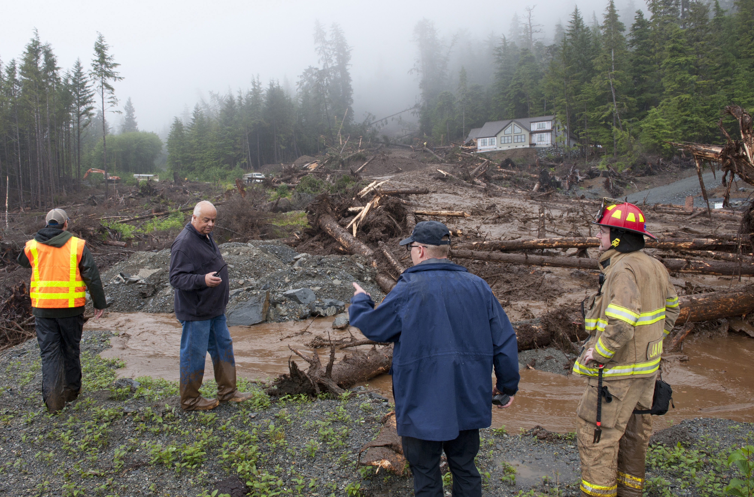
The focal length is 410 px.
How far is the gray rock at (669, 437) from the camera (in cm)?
355.9
